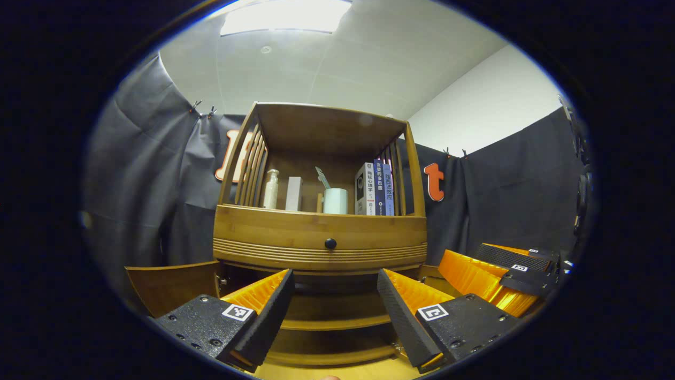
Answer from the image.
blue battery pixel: no blue battery visible
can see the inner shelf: yes
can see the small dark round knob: yes
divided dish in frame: no
